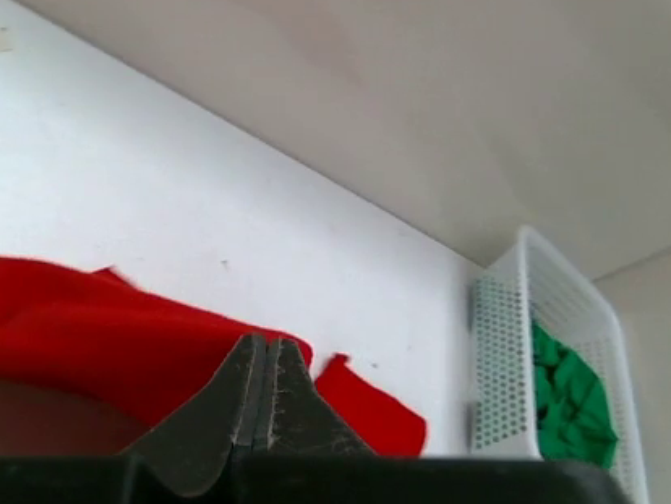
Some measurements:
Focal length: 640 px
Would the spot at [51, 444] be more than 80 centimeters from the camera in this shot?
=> No.
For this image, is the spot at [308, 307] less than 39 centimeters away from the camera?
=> No.
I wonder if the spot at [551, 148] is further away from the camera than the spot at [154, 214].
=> Yes.
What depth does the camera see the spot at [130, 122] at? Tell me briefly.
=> Seen from the camera, the spot at [130, 122] lies at a depth of 56.8 centimeters.
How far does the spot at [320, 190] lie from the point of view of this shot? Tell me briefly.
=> The range from the camera to the spot at [320, 190] is 73.1 centimeters.
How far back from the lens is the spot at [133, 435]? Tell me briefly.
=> From the viewpoint of this photo, the spot at [133, 435] is 45.5 centimeters away.
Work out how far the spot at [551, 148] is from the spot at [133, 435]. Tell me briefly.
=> The distance from the spot at [551, 148] to the spot at [133, 435] is 54.4 centimeters.
